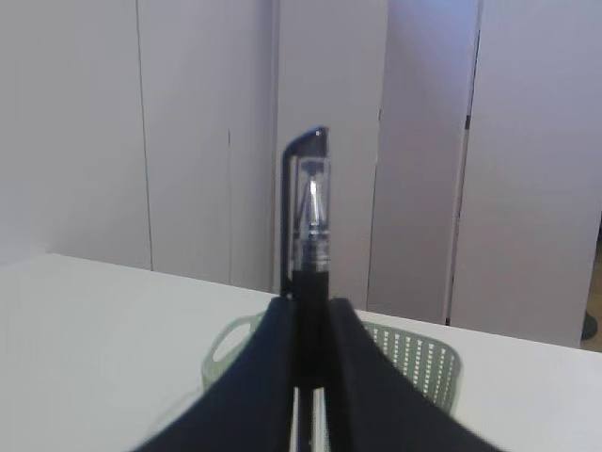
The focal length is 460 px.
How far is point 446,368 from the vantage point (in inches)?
16.55

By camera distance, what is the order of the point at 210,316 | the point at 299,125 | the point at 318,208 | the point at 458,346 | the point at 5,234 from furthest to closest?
the point at 299,125 > the point at 5,234 > the point at 210,316 > the point at 458,346 > the point at 318,208

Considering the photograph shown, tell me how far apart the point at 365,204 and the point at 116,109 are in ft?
3.252

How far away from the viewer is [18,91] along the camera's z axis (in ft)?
2.788

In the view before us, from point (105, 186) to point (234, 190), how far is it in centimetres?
55.7

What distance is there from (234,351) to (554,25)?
1.355m

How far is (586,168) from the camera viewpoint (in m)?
1.370

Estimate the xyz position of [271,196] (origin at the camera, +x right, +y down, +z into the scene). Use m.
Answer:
(-0.121, -0.057, 1.815)

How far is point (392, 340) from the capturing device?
0.466 m

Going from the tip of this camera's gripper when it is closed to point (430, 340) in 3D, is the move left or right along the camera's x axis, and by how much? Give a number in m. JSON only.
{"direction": "right", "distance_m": 0.121}

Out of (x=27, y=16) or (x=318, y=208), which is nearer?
(x=318, y=208)

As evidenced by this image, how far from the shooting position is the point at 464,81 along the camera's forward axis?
1.454m

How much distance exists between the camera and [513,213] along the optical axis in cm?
145.5

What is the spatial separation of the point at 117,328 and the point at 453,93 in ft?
4.083

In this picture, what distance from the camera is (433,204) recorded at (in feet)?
5.189

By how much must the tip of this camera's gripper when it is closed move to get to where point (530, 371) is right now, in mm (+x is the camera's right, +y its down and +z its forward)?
(272, 162, 442)

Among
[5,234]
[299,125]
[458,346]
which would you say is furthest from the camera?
[299,125]

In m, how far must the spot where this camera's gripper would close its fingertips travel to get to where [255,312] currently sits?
0.588

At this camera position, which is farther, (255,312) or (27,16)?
(27,16)

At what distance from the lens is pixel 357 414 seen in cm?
7.0

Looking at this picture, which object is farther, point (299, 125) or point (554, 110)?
point (299, 125)

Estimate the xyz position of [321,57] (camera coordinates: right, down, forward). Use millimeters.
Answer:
(69, -555, 1685)

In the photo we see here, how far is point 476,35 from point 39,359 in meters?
1.391

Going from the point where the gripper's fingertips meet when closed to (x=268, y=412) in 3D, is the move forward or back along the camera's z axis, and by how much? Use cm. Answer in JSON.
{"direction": "back", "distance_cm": 5.0}

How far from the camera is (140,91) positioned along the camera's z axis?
44.33 inches

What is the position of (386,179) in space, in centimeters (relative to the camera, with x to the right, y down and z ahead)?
(31.3, -11.7, 172.3)

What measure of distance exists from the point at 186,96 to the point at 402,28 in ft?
2.615
